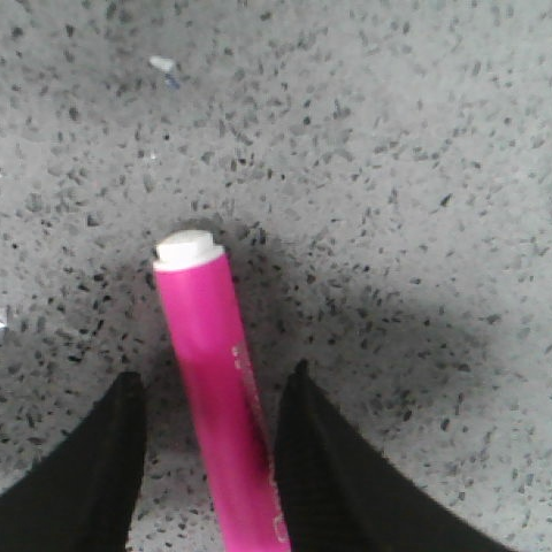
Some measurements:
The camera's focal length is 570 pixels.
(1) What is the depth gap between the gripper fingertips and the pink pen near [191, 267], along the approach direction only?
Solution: Something like 0.7 centimeters.
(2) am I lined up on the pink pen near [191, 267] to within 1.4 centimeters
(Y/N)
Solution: N.
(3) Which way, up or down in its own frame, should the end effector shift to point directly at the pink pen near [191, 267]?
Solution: Go up.
